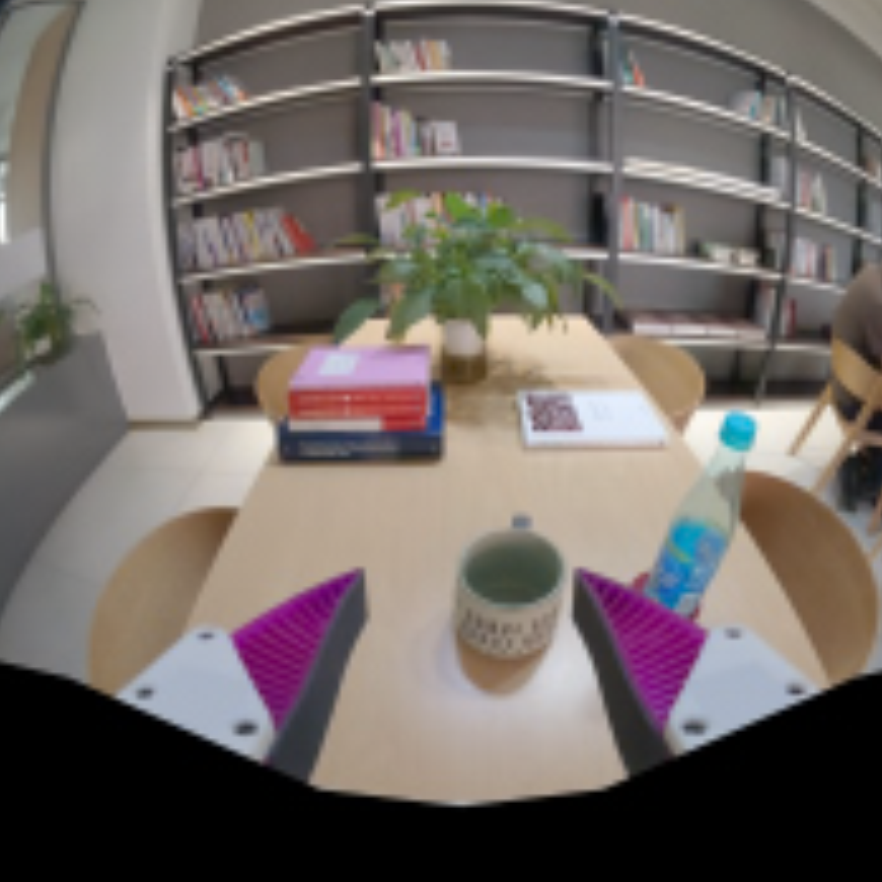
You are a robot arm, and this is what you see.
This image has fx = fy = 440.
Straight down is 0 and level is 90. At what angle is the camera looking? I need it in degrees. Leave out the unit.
57
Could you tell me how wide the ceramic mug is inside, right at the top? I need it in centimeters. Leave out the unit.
9
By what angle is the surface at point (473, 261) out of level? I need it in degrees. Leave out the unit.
32
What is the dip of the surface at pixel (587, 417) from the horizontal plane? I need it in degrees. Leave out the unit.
1
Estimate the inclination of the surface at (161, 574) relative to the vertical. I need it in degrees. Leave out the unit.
21
